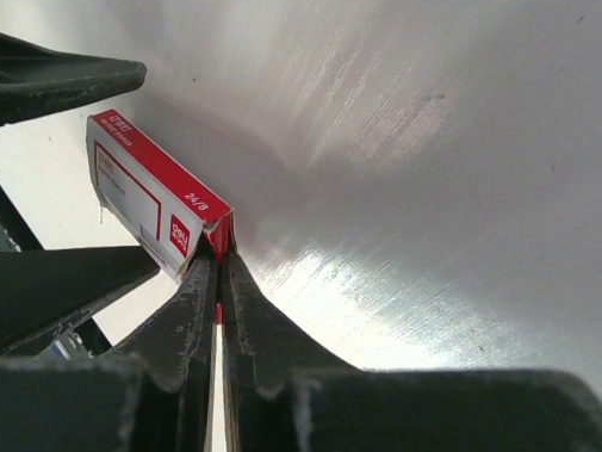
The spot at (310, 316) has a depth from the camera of 0.156 m.
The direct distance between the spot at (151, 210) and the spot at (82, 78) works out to 0.042 m.
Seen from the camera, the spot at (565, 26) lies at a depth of 0.084 m.
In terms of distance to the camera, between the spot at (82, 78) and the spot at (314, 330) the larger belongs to the spot at (314, 330).
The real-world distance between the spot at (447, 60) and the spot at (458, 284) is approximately 0.048 m.
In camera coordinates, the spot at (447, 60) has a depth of 0.098 m.
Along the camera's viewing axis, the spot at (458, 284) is 0.118 m out.
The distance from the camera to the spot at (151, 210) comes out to 0.147 m.
